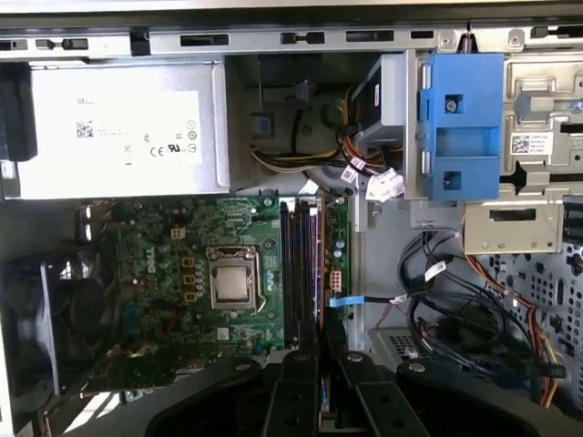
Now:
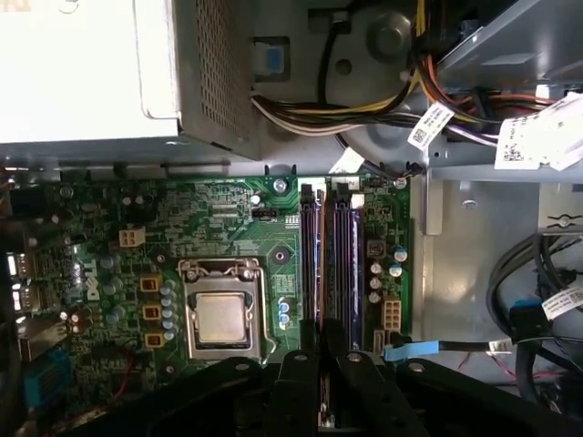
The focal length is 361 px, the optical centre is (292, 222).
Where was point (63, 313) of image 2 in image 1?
[134, 280]
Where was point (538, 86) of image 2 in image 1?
hidden
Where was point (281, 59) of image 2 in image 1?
[269, 125]
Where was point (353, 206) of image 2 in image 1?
[311, 214]
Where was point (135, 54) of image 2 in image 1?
[216, 166]
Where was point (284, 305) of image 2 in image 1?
[270, 275]
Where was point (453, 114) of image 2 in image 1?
[365, 163]
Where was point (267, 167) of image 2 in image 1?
[260, 190]
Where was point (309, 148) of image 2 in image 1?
[285, 179]
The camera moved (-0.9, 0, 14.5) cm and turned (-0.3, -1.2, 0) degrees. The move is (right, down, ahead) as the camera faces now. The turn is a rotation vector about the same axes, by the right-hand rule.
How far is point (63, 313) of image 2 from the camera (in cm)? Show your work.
Same point in image 1: (134, 280)
Lens distortion: small
With the camera's turn undone = (134, 280) rotated by (0.3, 1.2, 0) degrees = (143, 278)
Shift in x = 143 − 63 = 80 px
Pixels from centre = 143 − 292 = -149 px
Depth = (focal length × move right − pixels from centre × move ahead) / shift = (361 × (-0.9) − (-149) × 14.5) / 80 = (-324.9 − (-2160.5)) / 80 = 1835.6 / 80 = 22.9 cm
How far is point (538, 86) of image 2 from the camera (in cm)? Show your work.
Same point in image 1: hidden, so can't triangulate
Estimated depth ≈ 20.9 cm
